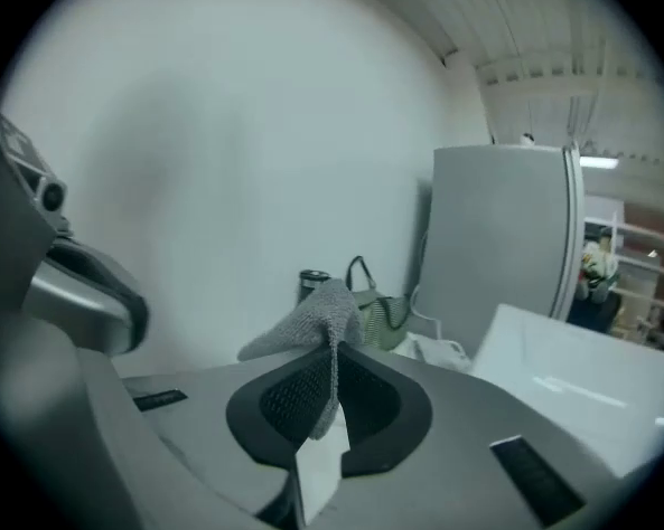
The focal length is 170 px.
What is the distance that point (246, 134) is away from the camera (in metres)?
0.325

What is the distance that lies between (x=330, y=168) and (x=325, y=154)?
45mm

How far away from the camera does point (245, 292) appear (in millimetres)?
415

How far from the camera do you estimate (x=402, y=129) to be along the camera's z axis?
638 millimetres

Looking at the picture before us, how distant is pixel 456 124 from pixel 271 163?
1642mm

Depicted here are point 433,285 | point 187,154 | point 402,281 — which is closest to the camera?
point 187,154

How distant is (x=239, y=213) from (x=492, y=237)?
0.791 metres

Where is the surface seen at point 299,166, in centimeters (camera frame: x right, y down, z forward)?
(-9.1, -27.4, 42.4)

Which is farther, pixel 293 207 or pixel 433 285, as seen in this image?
pixel 433 285

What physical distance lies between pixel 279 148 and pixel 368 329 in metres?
0.548

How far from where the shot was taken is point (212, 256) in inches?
13.83

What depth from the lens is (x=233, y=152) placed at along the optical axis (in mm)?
321

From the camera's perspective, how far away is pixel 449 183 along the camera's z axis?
544 mm

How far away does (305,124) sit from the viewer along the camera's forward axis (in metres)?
0.398

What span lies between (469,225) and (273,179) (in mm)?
674

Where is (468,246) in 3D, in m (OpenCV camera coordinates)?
(0.504, -0.062, 0.525)

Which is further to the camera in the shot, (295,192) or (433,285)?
(433,285)

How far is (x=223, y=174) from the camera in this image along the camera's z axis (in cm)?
32.4

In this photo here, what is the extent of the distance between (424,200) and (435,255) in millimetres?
395

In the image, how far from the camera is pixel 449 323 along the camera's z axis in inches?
22.84

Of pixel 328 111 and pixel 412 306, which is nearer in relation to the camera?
pixel 328 111

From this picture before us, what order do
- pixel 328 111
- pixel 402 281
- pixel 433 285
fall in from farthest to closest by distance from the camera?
pixel 402 281 → pixel 433 285 → pixel 328 111

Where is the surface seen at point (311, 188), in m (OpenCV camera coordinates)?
(-0.059, -0.221, 0.461)
